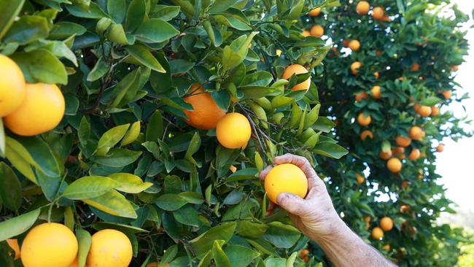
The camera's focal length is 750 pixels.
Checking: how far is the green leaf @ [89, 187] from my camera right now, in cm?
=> 114.5
